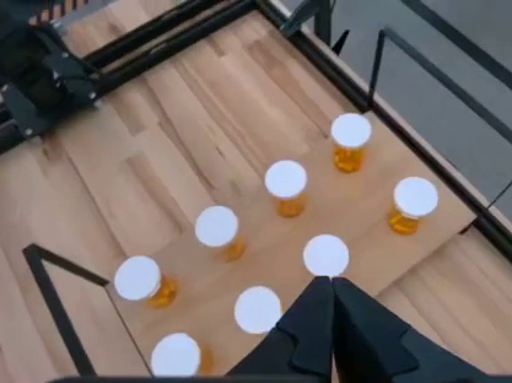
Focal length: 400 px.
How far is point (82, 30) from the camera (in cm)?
69.0
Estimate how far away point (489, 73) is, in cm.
164.8
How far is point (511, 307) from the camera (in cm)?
47.5
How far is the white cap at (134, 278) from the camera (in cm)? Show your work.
Actual size ~ 4.7 cm
Edge pixels: (114, 278), (160, 278)
Apparent size = 160 - 114 = 46 px
Distance = focal length * actual size / apparent size = 400 * 4.7 / 46 = 40.9 cm
